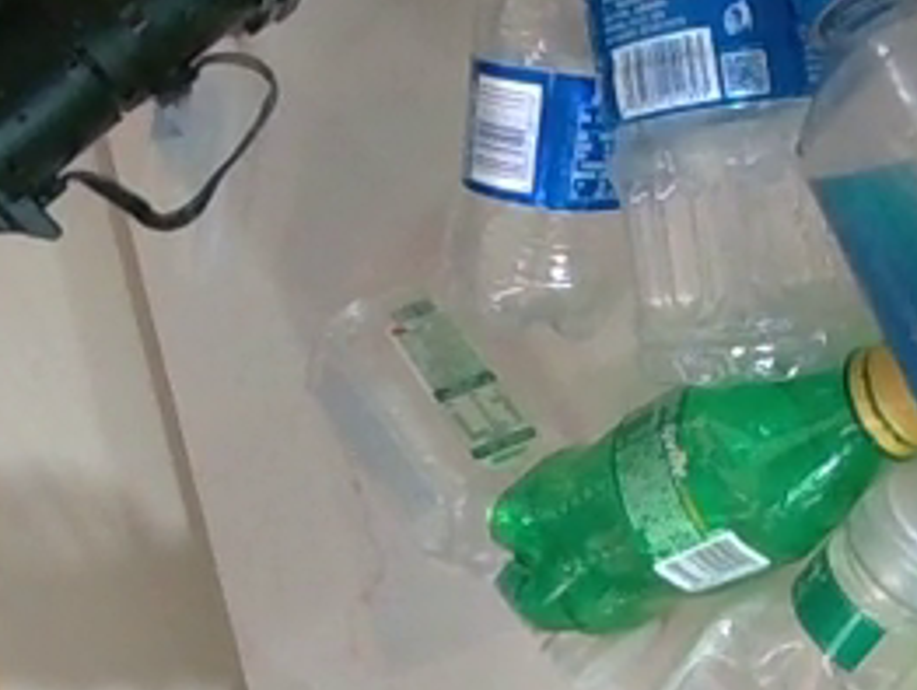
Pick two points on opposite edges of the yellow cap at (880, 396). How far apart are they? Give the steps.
True span ≈ 3.1 cm
Endpoints: (858, 352), (910, 455)
Apparent span = √((910 − 858)² + (455 − 352)²) = 115 px
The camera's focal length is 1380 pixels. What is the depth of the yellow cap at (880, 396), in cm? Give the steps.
Distance = focal length × true span ÷ apparent span = 1380 × 3.1 ÷ 115 = 37.2 cm
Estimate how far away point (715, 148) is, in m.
0.360
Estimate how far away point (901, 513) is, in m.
0.357
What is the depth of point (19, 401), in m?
0.837
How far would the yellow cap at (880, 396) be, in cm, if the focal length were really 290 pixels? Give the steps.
Distance = focal length × true span ÷ apparent span = 290 × 3.1 ÷ 115 = 7.8 cm
